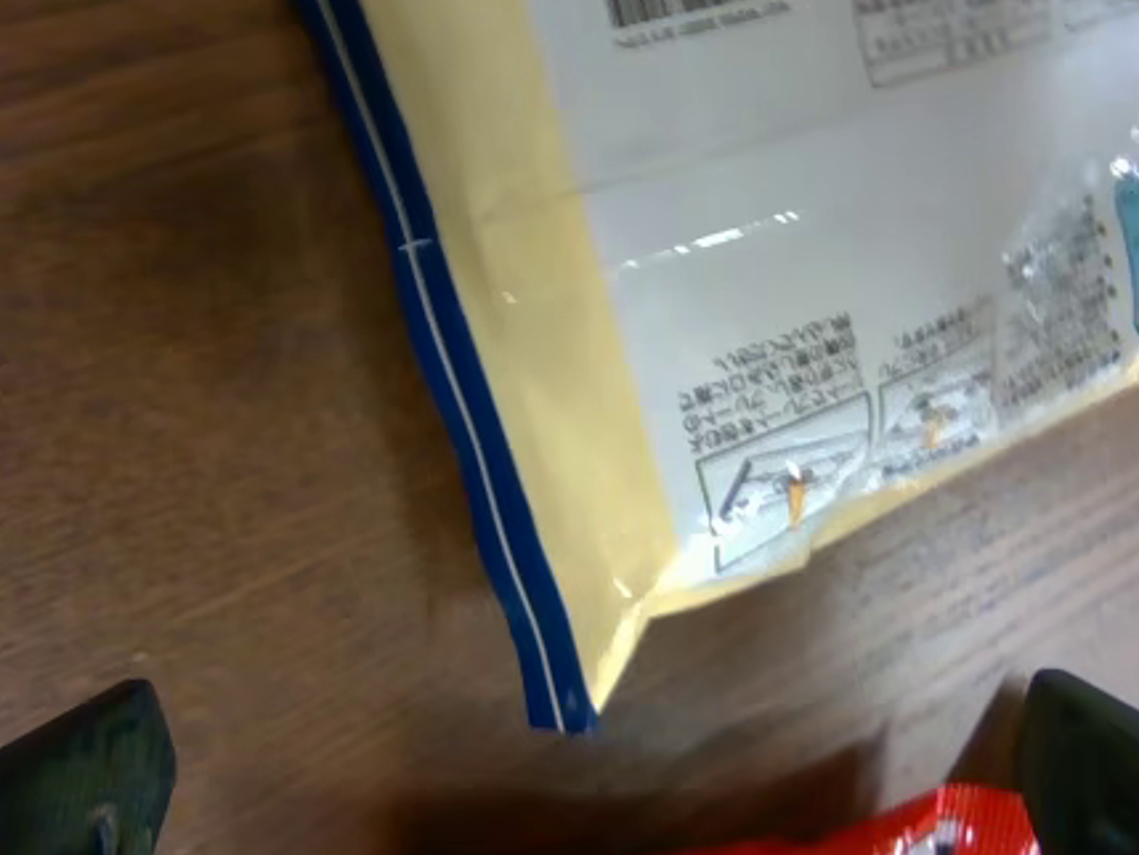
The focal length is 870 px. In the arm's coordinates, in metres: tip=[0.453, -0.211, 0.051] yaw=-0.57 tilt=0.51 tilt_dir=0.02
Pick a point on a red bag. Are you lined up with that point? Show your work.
Red bag: pixel (949, 845)
Going straight down, the gripper lands at: (484, 595)
Error right in the image ≈ 0.108 m
Error up in the image ≈ -0.077 m
Image right, in the arm's axes = (cos(yaw), sin(yaw)) = (cos(-0.57), sin(-0.57)) = (0.842, -0.540)
Image up, in the arm's axes = (-sin(yaw), cos(yaw)) = (0.540, 0.842)
Move = error right · image right + error up · image up = 0.108 · (0.842, -0.540) + (-0.077) · (0.540, 0.842) = (0.049, -0.123) m
Target = tip + move = (0.453, -0.211) + (0.049, -0.123) = (0.502, -0.334) m
Length of the move = √(0.049² + (-0.123)²) = 0.132 m
Lined up (within 0.02 m)? 0.132 ≥ 0.02, so no
